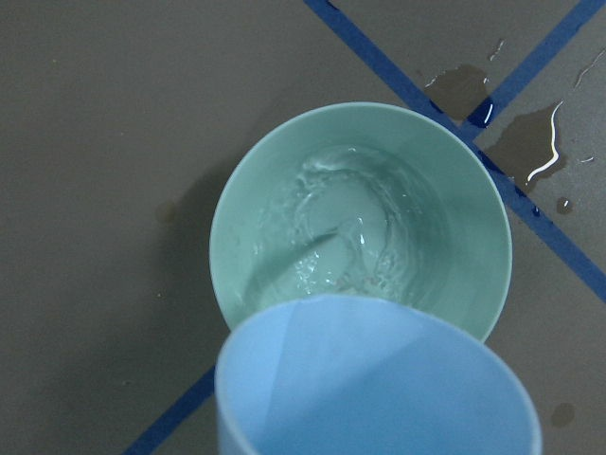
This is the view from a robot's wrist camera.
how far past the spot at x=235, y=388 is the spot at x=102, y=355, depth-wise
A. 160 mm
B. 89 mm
B. 89 mm
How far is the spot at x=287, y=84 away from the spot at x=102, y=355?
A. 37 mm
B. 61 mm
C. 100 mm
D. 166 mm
D. 166 mm
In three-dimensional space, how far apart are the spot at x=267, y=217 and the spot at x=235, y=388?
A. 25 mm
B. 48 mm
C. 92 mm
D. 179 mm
C. 92 mm
